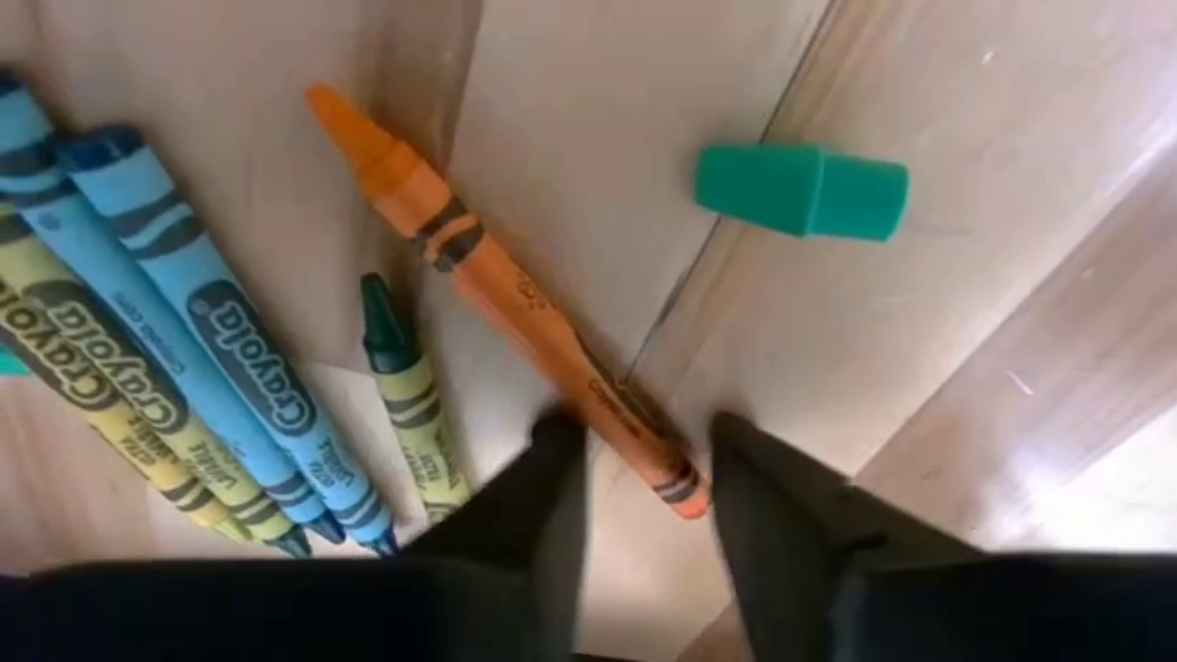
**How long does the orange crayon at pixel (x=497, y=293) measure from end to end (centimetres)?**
About 9.3 centimetres.

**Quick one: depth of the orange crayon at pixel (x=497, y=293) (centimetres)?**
About 8.1 centimetres.

